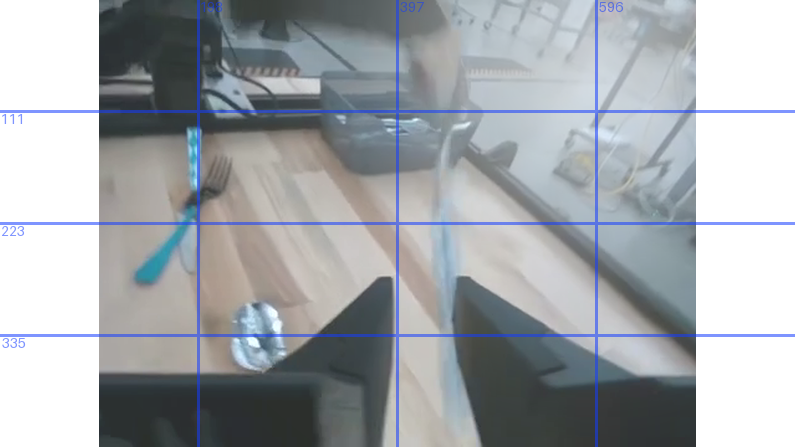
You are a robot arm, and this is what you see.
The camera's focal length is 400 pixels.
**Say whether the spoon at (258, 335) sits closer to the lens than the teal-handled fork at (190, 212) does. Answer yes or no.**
Yes.

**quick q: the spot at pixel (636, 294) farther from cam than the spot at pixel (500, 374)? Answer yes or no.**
Yes.

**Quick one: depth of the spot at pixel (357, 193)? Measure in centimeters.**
47

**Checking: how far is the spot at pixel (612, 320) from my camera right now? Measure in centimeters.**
40

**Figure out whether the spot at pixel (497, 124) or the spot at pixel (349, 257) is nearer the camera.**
spot at pixel (349, 257)

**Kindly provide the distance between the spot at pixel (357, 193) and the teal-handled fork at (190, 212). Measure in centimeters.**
18

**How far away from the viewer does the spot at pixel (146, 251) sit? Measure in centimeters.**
33

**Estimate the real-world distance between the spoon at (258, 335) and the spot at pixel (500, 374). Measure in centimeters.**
24

